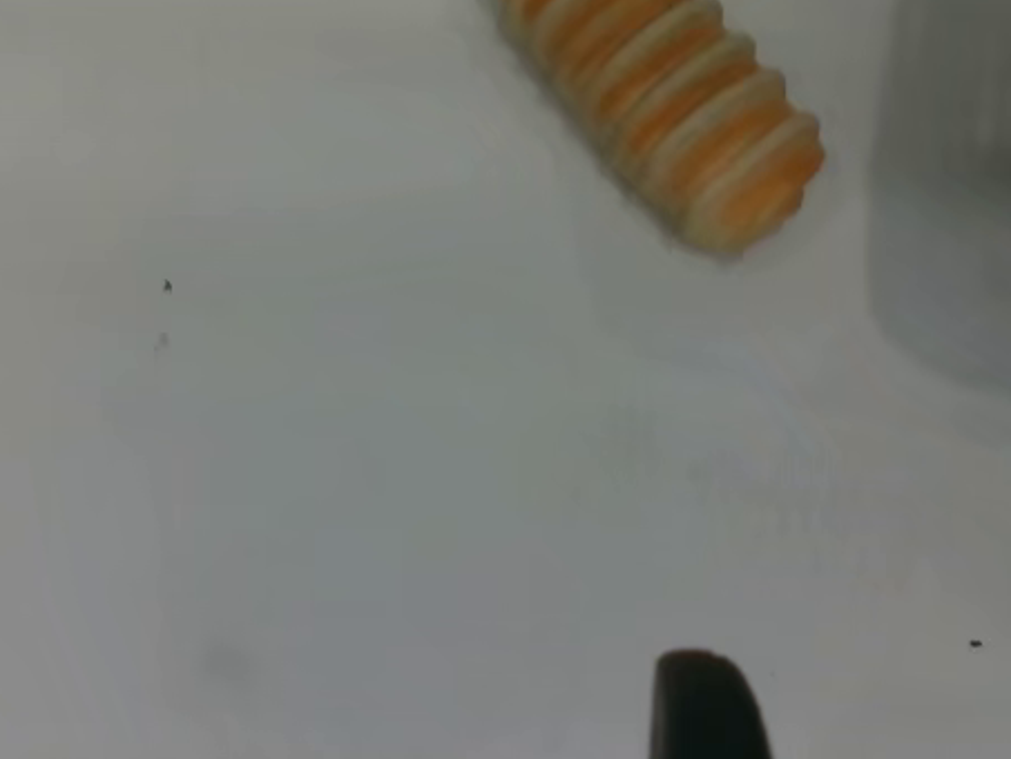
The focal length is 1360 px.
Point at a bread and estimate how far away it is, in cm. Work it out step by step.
Position in the image: (657, 70)
Edge pixels: (580, 131), (720, 7)
Apparent size = sqrt((720 - 580)^2 + (131 - 7)^2) = 187 px
True size ≈ 6.4 cm
Distance = focal length * true size / apparent size = 1360 * 6.4 / 187 = 46.5 cm
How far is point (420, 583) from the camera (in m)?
0.447
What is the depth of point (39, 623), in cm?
43.5
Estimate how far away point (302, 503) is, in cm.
45.3
